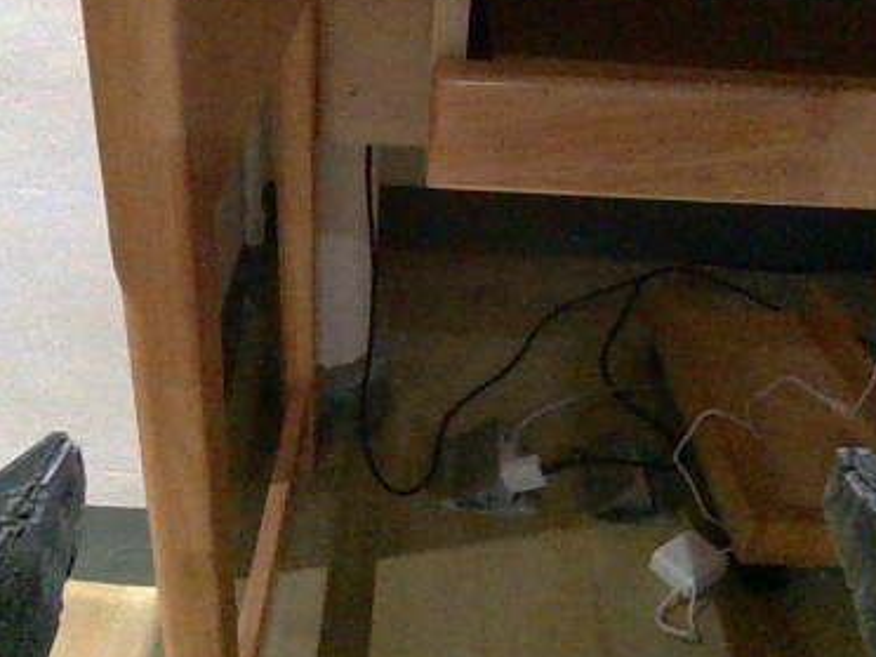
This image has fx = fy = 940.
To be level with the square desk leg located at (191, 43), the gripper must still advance 293 millimeters.
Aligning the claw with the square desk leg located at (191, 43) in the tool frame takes 79 millimeters left and 36 millimeters down.
